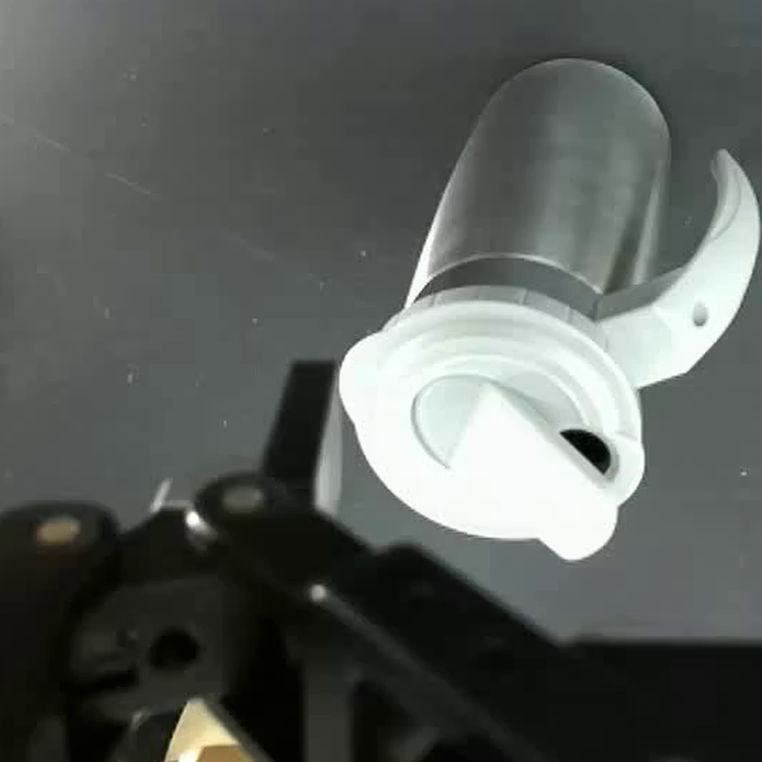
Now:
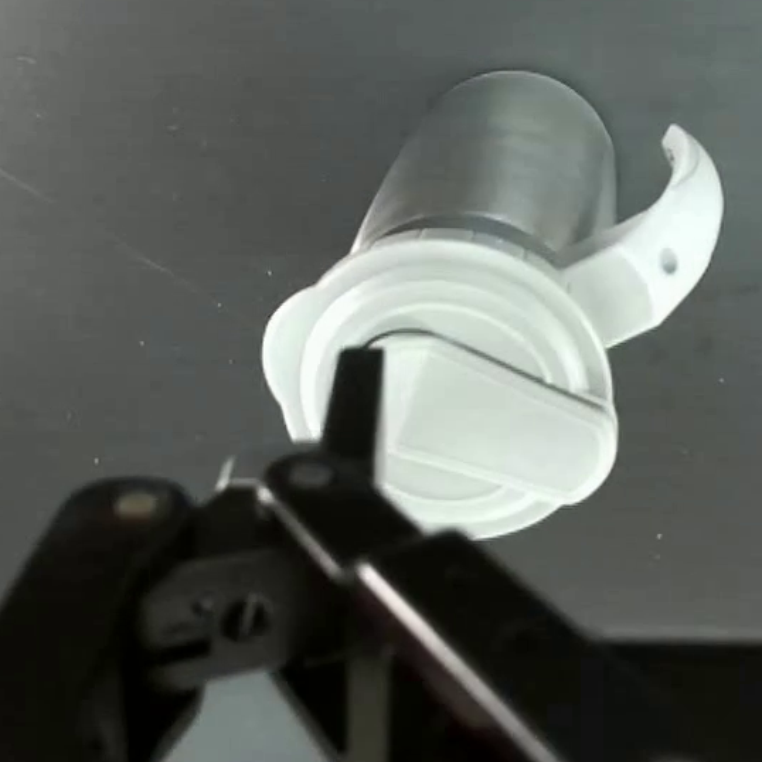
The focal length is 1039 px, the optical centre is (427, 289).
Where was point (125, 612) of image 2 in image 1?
on the gripper
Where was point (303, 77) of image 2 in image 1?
[377, 78]
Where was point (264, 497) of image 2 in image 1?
on the gripper
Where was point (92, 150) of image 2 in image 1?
[193, 154]
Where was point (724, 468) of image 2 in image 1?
out of view
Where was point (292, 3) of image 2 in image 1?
[361, 11]
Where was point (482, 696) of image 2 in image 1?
on the gripper
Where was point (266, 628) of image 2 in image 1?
on the gripper
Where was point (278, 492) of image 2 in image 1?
on the gripper
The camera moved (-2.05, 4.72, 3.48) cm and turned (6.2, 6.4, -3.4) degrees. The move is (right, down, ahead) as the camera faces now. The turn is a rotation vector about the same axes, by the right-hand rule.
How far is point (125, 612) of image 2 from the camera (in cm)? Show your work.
Same point in image 1: it moves with the camera, so can't triangulate
Depth by eye ≈ 9.7 cm
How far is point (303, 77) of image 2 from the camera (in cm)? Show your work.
Same point in image 1: (377, 78)
Lens distortion: small
Without the rotation = (377, 78) rotated by (-6.2, -6.4, 3.4) degrees = (271, 185)
Shift in y = 185 - 77 = 108 px
Pixels from centre = 185 - 289 = -104 px
Depth = (focal length · move down - pixels from centre · move ahead) / shift = (1039 · 4.72 - (-104) · 3.48) / 108 = (4904.08 - (-361.92)) / 108 = 5266 / 108 = 48.8 cm
